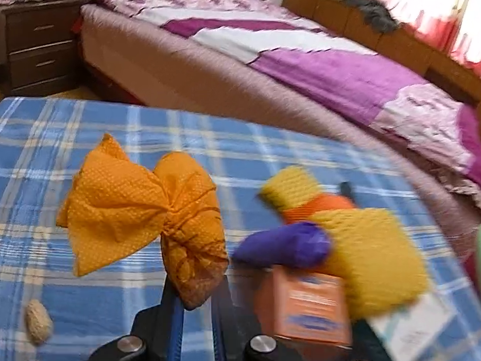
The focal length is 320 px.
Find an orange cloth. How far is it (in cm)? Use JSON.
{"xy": [116, 206], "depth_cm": 9.3}
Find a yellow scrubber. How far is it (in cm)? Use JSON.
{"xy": [379, 264], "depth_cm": 18.4}
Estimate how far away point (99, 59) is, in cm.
133.8
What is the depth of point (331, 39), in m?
1.736
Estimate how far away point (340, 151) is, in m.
0.414
